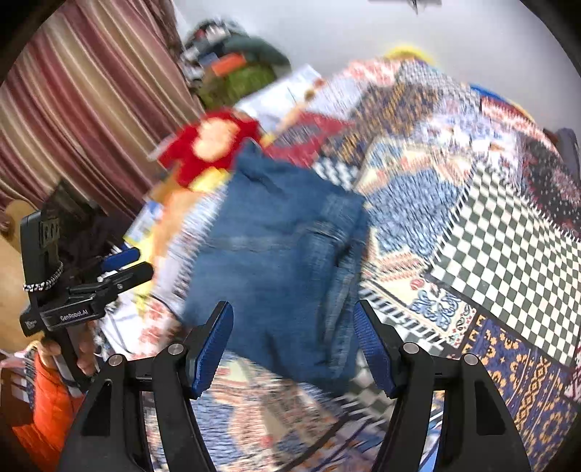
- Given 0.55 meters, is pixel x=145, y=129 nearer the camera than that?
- No.
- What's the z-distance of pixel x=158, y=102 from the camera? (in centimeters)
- 115.0 centimeters.
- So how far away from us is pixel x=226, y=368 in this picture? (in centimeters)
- 20.2 centimeters.
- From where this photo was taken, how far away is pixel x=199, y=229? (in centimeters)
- 34.5 centimeters.
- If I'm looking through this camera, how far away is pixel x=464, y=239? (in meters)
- 0.179 meters.
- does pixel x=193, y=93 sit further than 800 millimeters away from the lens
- Yes.
